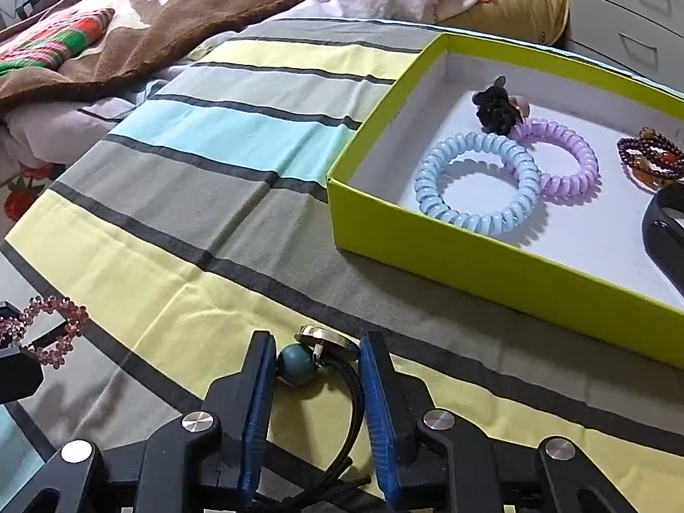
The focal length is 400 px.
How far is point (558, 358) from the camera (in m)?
0.112
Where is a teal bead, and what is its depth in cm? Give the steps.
Position in the image: (296, 366)
Endpoints: (288, 345), (302, 386)
Size in pixels = √((302 − 288)² + (386 − 345)²) = 43 px
Physical size ≈ 1.4 cm
Depth = focal length × physical size ÷ size in pixels = 400 × 1.4 ÷ 43 = 13.0 cm
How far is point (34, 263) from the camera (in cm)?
18.0
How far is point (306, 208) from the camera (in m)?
0.171
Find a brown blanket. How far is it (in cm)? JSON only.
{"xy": [190, 2], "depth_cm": 56.1}
